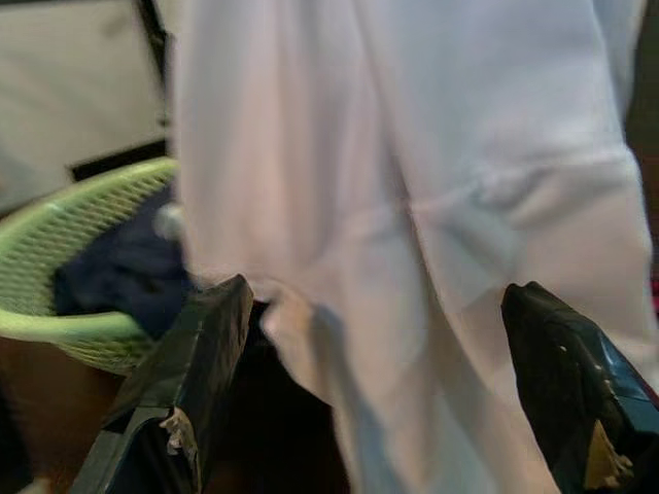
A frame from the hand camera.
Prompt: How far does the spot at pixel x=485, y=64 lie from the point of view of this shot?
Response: 4.0 in

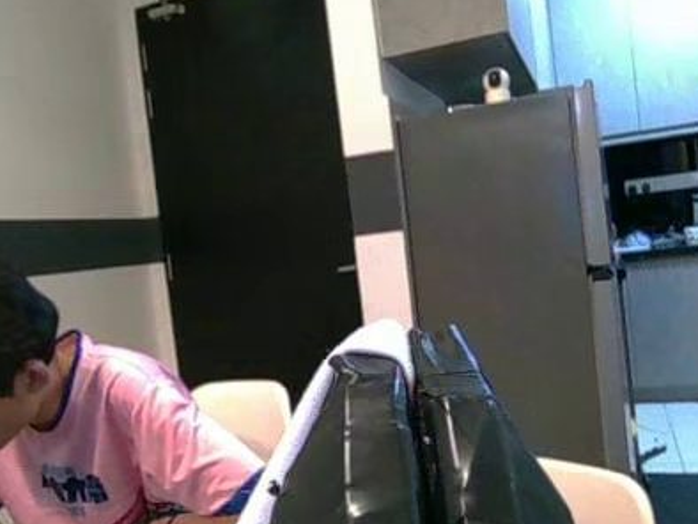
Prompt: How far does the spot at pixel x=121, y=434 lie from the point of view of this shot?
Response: 37.8 in

